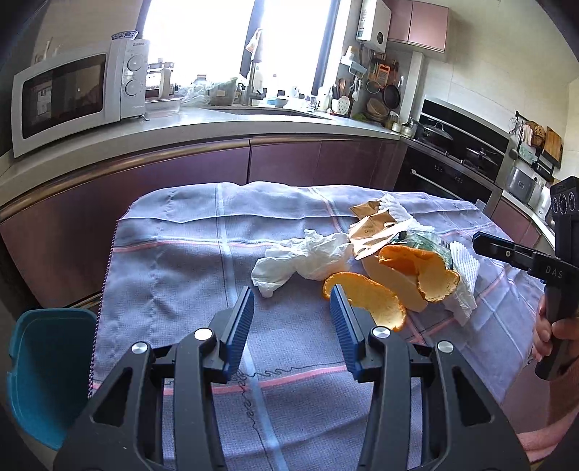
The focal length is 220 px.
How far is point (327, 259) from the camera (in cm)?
19.7
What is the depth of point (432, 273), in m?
0.176
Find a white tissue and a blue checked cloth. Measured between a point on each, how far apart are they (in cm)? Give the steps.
White tissue: pixel (316, 257), depth ≈ 19.8 cm
Blue checked cloth: pixel (187, 247), depth ≈ 19.9 cm
Offset across the image ≈ 12.4 cm
Depth offset = 19.9 − 19.8 = 0.1 cm
Straight-line distance = √(offset across the image² + depth offset²) = √(12.4² + 0.1²) = 12.4 cm
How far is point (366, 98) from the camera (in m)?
1.667
